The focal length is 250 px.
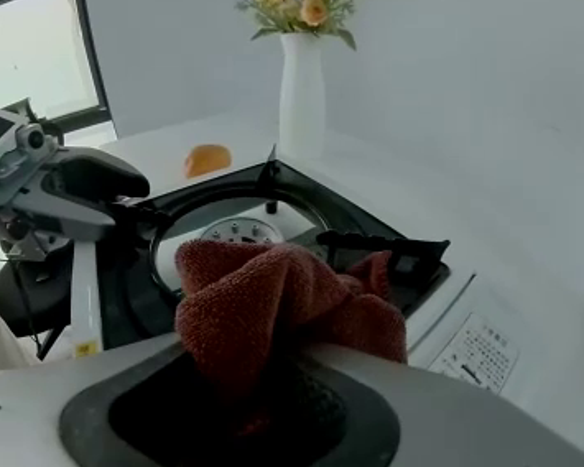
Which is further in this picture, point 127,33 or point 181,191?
point 127,33

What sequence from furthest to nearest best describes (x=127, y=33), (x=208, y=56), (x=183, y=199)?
(x=208, y=56), (x=127, y=33), (x=183, y=199)

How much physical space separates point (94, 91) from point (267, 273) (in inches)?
62.99

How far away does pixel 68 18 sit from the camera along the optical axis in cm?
65.2

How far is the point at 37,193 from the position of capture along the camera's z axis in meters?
0.135

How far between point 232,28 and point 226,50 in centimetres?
11.4

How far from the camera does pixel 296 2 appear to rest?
30.8cm

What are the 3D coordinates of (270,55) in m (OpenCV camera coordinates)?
(-0.074, -0.954, 1.139)

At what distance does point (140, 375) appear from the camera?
6.1 cm

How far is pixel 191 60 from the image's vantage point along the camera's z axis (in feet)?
3.089

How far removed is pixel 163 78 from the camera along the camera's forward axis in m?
0.924

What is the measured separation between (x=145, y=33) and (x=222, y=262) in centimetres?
125.7

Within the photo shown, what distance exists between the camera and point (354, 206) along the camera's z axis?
0.228 metres

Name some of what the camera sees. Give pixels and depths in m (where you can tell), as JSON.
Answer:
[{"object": "printed sheet", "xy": [482, 352]}, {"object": "white vase", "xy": [301, 96], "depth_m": 0.428}, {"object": "red cloth", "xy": [275, 300], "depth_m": 0.091}, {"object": "burner", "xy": [237, 231], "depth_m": 0.199}]

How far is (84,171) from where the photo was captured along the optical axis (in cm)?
18.7

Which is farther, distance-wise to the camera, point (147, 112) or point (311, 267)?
point (147, 112)

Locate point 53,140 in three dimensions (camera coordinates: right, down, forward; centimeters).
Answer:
(-24.2, -9.4, 16.9)

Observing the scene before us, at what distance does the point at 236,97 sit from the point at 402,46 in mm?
835
